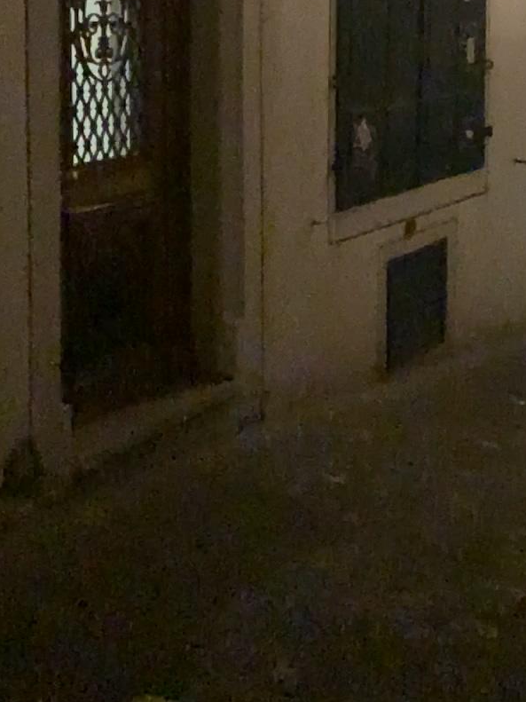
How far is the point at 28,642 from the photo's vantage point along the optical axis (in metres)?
4.15

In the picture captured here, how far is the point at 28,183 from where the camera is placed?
4.90 meters

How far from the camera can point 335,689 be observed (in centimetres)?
388

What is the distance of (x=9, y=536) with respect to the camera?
4822 millimetres
